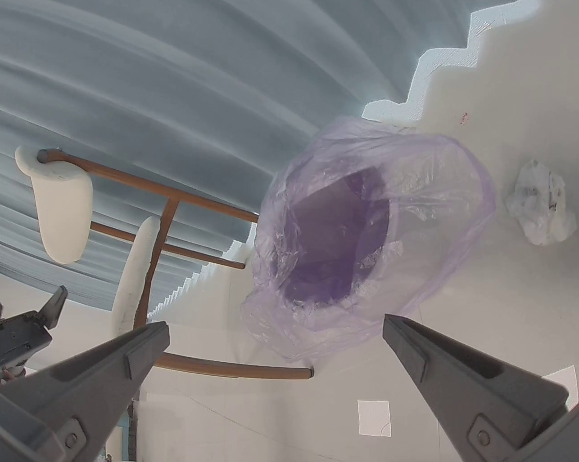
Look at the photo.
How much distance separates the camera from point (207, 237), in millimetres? 1039 mm.
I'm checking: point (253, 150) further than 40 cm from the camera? Yep.
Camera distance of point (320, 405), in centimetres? 43.1 cm.
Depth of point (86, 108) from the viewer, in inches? 18.7 in.
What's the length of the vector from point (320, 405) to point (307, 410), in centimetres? 4.4 cm.
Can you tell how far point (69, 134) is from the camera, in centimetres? 47.7 cm.
